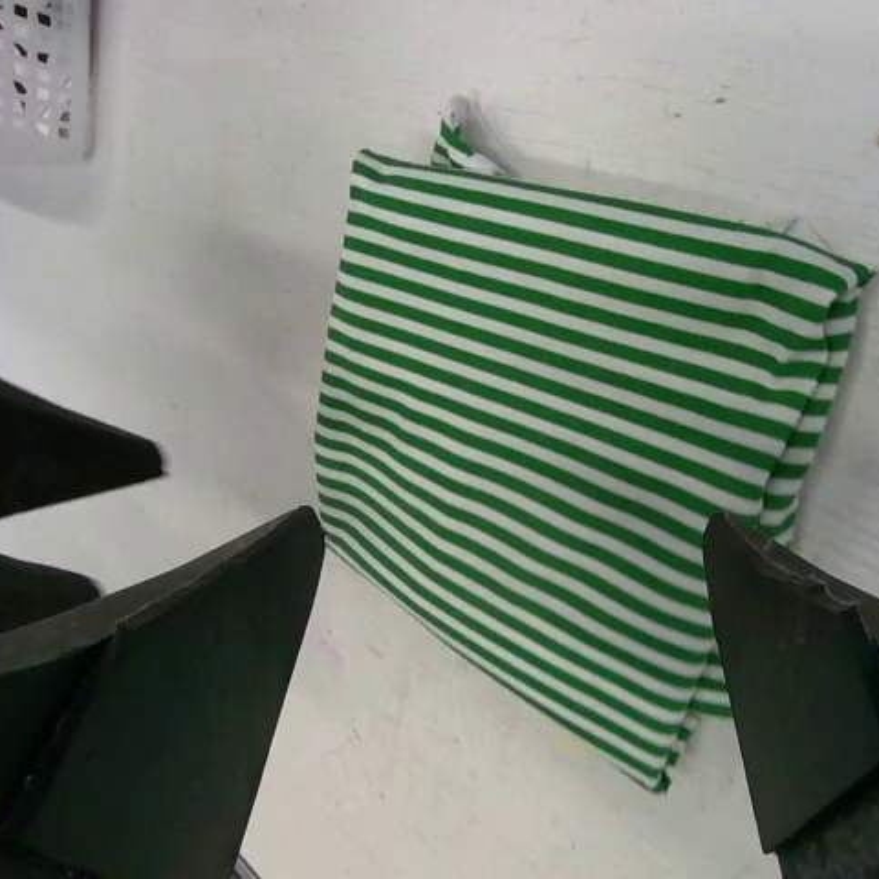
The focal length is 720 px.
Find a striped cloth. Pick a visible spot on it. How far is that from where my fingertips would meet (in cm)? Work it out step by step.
Where the fingertips would meet: pixel (510, 530), depth ≈ 14.9 cm
Striped cloth: pixel (570, 374), depth ≈ 24.5 cm
Ahead = object depth − fingertip depth = 24.5 − 14.9 = 9.6 cm
Right of the fingertips ≈ 1.6 cm
Down from the fingertips ≈ -4.2 cm
Distance = √(ahead² + right² + down²) = √(9.6² + 1.6² + (-4.2)²) = 10.6 cm
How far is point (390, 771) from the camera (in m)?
0.368
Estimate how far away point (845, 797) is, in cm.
8.2
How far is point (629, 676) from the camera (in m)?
0.245
